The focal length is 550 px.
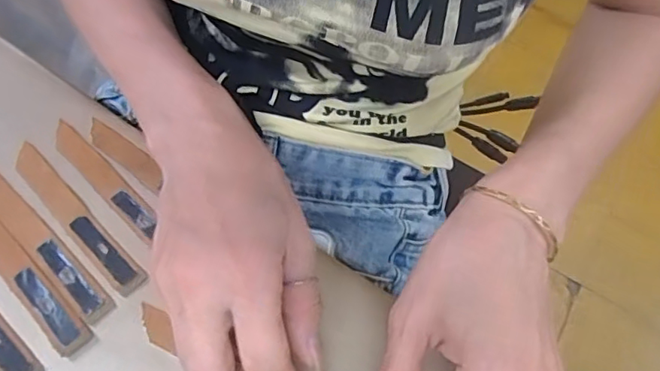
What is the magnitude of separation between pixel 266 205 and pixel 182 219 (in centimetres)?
3.8

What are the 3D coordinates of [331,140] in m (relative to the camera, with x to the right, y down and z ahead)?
(0.001, -0.032, 0.378)

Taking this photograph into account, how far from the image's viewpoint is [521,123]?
479 mm

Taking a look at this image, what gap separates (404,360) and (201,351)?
0.09 m

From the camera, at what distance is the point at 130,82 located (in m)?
0.30

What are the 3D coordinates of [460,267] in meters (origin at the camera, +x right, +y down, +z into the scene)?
(0.055, 0.034, 0.242)

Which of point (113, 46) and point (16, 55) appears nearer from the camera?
point (113, 46)

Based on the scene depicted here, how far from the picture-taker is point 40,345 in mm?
276

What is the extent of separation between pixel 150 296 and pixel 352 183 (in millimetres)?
162

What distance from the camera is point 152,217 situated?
0.32m

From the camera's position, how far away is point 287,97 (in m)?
0.36

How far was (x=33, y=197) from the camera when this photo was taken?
1.060 feet

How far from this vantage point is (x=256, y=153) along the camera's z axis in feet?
0.86

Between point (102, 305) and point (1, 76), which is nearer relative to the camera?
point (102, 305)

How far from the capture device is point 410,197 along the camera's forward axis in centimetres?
40.4

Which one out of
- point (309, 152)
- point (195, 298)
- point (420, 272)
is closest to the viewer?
point (195, 298)

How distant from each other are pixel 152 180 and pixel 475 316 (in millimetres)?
203

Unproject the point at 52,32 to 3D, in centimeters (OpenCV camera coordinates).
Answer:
(-56.1, -31.0, 107.0)

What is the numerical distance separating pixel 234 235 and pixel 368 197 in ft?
0.59

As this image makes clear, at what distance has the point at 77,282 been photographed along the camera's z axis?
0.969ft

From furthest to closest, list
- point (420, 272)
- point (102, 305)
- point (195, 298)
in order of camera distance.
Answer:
1. point (102, 305)
2. point (420, 272)
3. point (195, 298)
